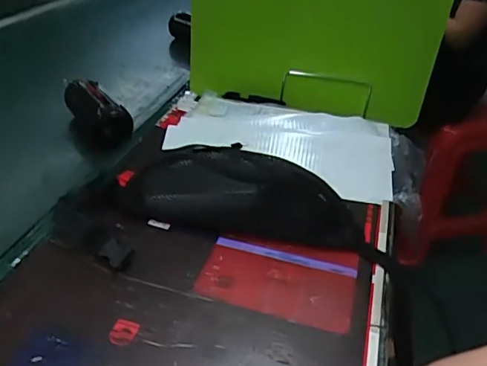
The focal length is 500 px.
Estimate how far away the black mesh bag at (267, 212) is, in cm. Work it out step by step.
Edge pixels: (128, 197), (402, 265)
Real size ≈ 33.1 cm
Apparent size = √((402 - 128)² + (265 - 197)²) = 282 px
Distance = focal length · real size / apparent size = 500 · 33.1 / 282 = 58.7 cm
